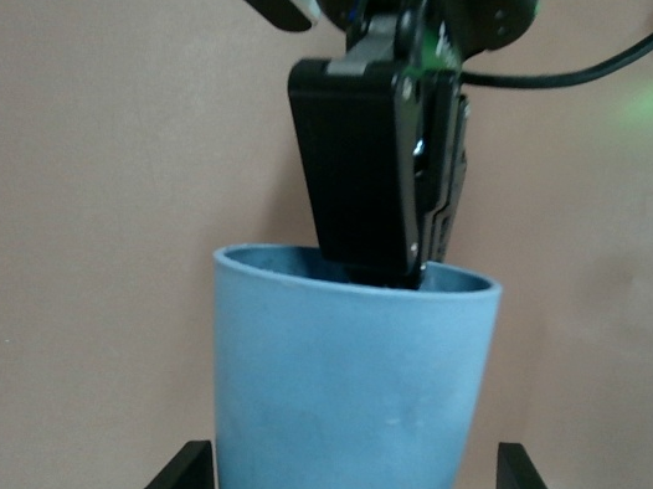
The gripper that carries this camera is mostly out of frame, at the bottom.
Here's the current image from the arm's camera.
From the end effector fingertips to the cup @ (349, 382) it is 6.3 centimetres.
